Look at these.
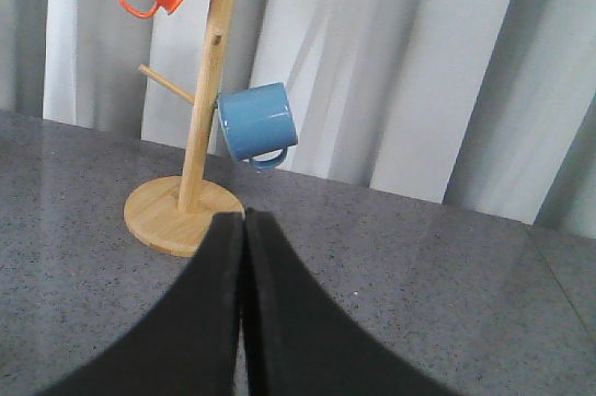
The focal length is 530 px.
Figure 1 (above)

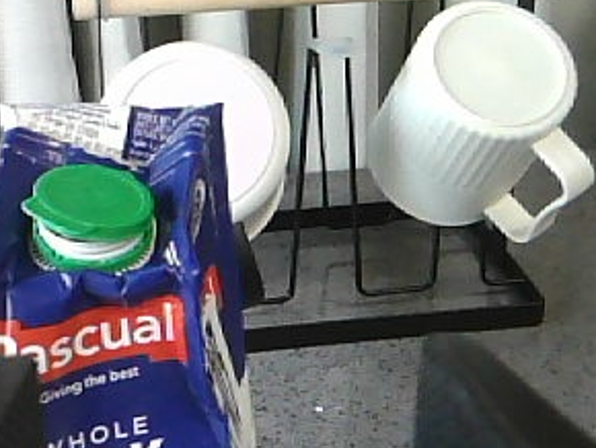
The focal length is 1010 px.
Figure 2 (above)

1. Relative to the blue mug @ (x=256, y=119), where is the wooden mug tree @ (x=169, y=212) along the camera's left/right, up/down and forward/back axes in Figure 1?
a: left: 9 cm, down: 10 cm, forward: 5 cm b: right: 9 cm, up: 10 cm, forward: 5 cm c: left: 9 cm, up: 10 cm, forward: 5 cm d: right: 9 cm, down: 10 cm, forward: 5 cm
a
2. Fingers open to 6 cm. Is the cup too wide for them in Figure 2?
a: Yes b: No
a
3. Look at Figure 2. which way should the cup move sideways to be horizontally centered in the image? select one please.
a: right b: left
b
